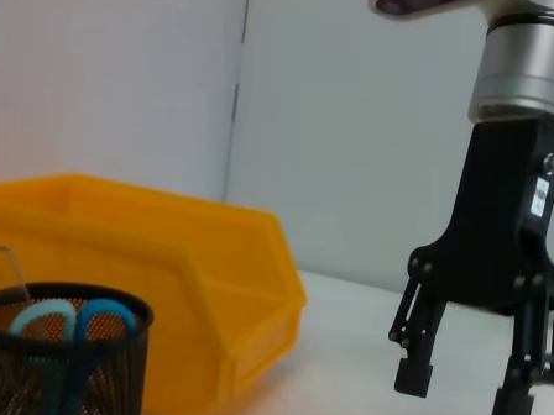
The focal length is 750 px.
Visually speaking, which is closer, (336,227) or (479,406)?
(479,406)

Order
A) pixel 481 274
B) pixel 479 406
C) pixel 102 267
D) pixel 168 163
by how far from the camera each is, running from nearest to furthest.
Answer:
pixel 481 274, pixel 102 267, pixel 479 406, pixel 168 163

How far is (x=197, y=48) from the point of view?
0.795 metres

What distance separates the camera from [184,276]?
450 millimetres

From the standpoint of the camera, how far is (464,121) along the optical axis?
0.811 meters

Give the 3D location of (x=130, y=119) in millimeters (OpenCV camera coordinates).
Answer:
(-134, -81, 704)

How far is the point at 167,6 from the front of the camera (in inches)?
28.59

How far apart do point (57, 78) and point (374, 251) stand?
0.421m

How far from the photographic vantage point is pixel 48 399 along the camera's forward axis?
337mm

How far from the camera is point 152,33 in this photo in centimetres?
71.0

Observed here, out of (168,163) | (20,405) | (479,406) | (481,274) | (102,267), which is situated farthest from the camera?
(168,163)

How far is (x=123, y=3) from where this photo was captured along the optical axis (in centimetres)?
65.8

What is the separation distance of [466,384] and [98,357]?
362 mm

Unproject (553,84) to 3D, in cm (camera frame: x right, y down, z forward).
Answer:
(14.0, -6.2, 38.0)

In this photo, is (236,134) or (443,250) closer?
(443,250)

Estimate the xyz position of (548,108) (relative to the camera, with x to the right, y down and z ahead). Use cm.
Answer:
(13.7, -5.0, 37.8)

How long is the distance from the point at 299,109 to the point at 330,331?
29.6 centimetres

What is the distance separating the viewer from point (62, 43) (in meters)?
0.595

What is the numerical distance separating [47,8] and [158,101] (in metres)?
0.187

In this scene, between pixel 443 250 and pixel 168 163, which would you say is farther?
pixel 168 163

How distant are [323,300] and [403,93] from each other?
0.247 meters

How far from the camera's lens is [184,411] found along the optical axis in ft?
1.548

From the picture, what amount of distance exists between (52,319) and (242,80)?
59.3 cm
